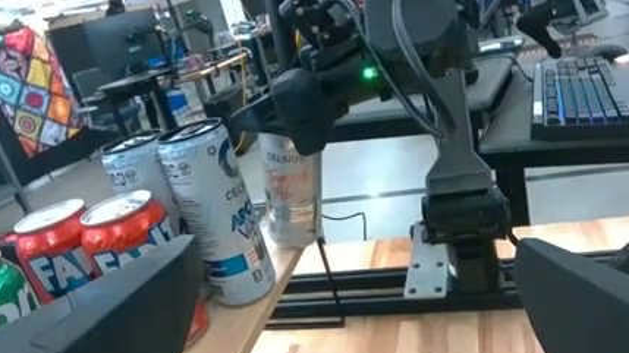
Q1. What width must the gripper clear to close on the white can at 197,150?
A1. Something like 2.1 inches.

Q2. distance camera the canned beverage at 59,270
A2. Estimated at 14.3 inches.

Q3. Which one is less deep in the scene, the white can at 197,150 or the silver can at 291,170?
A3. Closer: the white can

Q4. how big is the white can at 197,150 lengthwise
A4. Maybe 6.2 inches.

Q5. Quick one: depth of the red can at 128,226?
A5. 13.4 inches, roughly.

